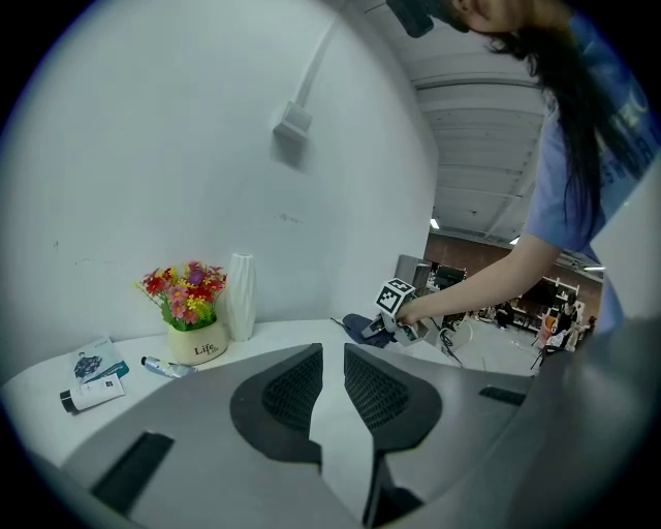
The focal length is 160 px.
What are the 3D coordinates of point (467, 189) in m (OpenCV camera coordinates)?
(2.488, -1.434, 2.161)

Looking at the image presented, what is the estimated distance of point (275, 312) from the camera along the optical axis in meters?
0.475

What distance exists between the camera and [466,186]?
2.081 m

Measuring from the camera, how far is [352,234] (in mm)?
662

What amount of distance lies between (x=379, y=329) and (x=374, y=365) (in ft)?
1.169

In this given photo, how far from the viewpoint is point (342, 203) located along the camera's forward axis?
56.9 centimetres

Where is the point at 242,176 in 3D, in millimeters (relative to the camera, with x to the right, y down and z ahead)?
(-215, -217, 310)

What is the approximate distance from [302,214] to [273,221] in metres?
0.098

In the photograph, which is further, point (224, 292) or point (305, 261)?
point (305, 261)

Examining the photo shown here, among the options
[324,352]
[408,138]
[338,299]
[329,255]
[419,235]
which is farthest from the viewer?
[419,235]

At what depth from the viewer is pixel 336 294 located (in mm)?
684

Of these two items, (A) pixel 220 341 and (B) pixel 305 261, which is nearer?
(A) pixel 220 341

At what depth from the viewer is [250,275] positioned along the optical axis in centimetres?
31.6

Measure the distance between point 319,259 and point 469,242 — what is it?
5.691 m

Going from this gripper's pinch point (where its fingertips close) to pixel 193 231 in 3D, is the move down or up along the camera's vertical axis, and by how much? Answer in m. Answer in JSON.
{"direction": "up", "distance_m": 0.130}

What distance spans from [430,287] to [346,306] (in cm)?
326.0

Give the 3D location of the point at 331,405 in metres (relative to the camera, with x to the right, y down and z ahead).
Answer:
(-0.002, 0.252, 0.228)

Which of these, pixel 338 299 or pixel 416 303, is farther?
pixel 338 299

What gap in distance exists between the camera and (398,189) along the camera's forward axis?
883mm

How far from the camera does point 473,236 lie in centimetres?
386.9

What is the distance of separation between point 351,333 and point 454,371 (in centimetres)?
44.1

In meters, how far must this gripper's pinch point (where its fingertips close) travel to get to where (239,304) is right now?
0.288

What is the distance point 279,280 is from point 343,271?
304mm

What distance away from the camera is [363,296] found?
872mm

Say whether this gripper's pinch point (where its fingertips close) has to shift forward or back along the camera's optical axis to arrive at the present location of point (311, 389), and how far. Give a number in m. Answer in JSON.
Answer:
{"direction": "back", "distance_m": 0.023}

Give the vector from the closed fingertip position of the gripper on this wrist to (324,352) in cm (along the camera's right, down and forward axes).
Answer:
(-2.7, 16.9, 26.4)

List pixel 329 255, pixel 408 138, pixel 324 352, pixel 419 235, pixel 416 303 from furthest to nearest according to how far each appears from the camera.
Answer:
1. pixel 419 235
2. pixel 408 138
3. pixel 329 255
4. pixel 324 352
5. pixel 416 303
